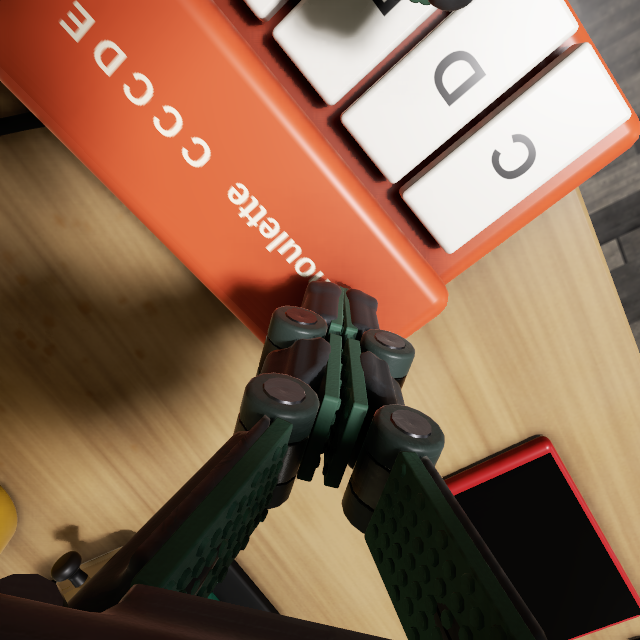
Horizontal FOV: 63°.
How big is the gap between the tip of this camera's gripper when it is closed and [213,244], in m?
0.057

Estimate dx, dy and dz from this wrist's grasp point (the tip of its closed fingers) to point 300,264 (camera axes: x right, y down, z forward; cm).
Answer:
(-1.1, -2.6, 2.1)

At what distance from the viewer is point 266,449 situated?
93 millimetres

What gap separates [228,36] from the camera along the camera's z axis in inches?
6.48

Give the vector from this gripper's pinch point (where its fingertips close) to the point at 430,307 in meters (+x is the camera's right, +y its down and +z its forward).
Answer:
(0.037, -0.011, 0.026)

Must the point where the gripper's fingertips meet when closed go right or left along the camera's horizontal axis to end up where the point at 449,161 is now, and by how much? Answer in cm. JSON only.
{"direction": "right", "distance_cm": 4.0}

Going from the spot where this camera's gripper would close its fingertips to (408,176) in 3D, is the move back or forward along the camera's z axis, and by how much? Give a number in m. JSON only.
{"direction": "forward", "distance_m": 0.027}

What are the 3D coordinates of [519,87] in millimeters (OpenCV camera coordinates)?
(70, -81, 184)

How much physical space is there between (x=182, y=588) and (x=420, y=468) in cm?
4.8

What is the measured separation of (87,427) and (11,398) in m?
0.041

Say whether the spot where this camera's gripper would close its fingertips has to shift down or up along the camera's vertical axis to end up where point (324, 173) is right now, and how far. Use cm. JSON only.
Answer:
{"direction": "up", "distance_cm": 5.6}

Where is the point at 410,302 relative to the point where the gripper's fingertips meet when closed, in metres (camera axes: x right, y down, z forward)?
(0.029, -0.013, 0.026)

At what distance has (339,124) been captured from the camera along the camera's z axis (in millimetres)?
190

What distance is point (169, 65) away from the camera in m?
0.166

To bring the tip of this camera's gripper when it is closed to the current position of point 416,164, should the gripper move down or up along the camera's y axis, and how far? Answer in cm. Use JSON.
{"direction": "up", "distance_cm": 6.0}

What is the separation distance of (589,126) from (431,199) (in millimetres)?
56

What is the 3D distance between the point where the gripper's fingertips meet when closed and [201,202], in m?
0.067

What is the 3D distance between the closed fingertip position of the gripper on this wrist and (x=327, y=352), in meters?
0.037

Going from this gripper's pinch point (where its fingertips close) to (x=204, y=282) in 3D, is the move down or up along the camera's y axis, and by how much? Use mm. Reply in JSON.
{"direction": "up", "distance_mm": 20}

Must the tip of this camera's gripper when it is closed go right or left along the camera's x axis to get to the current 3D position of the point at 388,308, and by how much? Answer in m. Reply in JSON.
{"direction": "right", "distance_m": 0.021}
